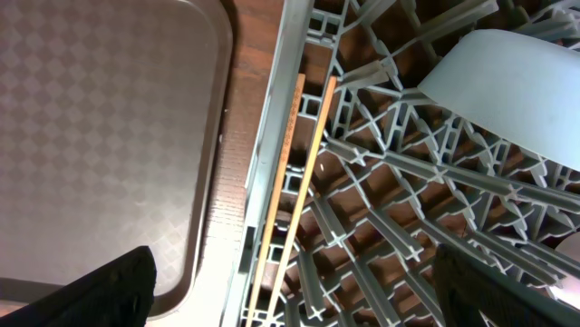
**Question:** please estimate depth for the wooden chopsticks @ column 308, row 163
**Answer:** 25.0 cm

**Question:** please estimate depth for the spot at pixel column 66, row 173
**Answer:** 25.9 cm

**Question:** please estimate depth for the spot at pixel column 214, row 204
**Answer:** 27.4 cm

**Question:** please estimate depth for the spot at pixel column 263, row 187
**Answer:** 17.2 cm

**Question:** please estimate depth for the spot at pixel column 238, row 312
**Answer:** 18.5 cm

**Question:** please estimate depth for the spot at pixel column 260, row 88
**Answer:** 25.8 cm

